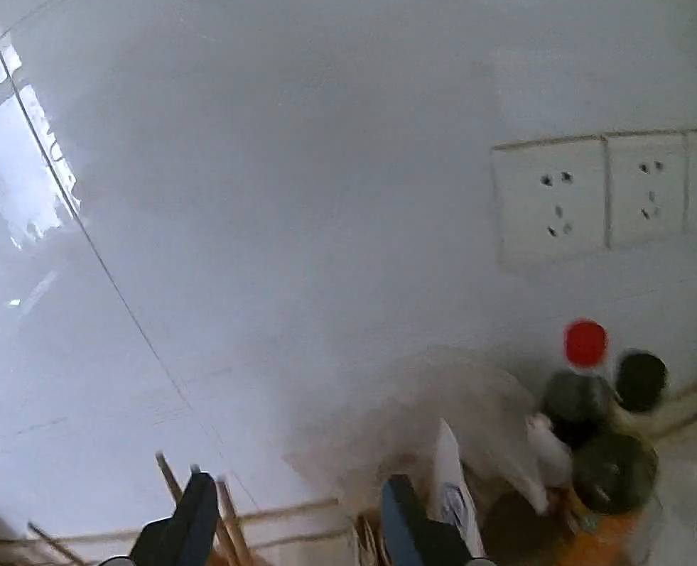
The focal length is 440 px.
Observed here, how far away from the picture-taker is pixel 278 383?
12.58 inches

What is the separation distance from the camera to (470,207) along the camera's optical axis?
0.893 feet

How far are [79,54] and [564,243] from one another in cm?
33.2

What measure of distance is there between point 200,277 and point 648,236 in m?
0.34

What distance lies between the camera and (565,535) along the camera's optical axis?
0.25 metres

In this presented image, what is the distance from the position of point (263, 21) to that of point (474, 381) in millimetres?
285

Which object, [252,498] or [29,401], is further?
[252,498]

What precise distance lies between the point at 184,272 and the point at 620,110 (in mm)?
317

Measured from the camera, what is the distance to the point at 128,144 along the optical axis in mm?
228

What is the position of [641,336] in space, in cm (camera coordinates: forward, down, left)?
(33.6, 3.3, -26.9)

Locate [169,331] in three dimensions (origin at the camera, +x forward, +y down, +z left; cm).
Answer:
(29.0, 3.1, 12.5)

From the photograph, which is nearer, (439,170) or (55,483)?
(439,170)

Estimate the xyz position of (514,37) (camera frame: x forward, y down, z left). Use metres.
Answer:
(0.222, -0.152, -0.102)

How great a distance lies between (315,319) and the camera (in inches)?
11.73

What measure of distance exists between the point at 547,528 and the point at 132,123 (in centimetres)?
37.1

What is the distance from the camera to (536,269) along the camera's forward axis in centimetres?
29.5

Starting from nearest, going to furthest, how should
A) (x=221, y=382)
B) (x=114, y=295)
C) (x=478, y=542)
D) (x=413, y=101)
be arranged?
1. (x=478, y=542)
2. (x=413, y=101)
3. (x=114, y=295)
4. (x=221, y=382)

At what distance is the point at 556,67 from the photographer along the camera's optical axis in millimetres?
231

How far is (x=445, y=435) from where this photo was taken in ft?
0.86

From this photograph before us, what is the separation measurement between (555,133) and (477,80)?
6.2cm

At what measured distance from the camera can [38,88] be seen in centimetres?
20.0

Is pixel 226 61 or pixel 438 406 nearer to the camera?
pixel 226 61

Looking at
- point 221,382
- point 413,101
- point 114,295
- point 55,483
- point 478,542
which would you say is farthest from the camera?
point 55,483
